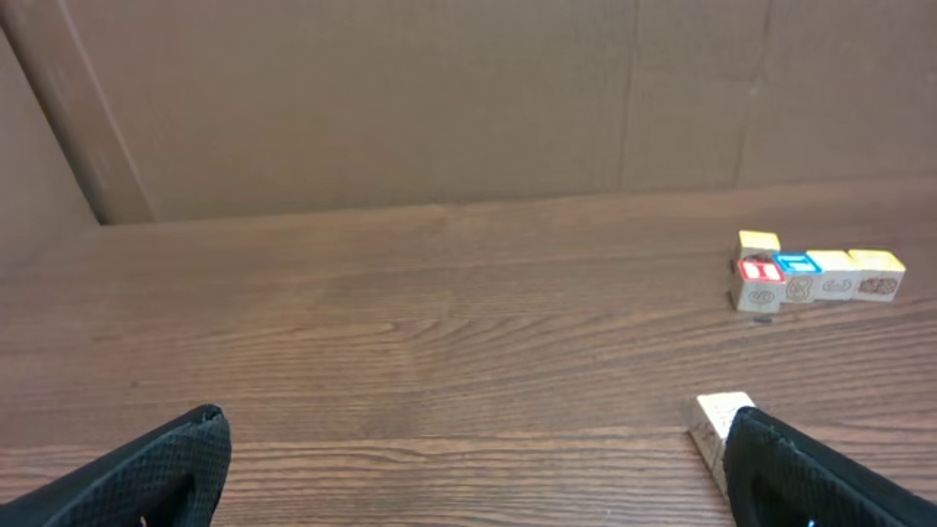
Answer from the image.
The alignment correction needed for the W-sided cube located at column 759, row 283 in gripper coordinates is 226 mm right and 104 mm down.
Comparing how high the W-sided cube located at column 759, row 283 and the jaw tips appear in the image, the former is higher.
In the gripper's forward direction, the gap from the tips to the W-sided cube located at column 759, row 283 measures 256 mm.
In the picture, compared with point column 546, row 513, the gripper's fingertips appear higher.
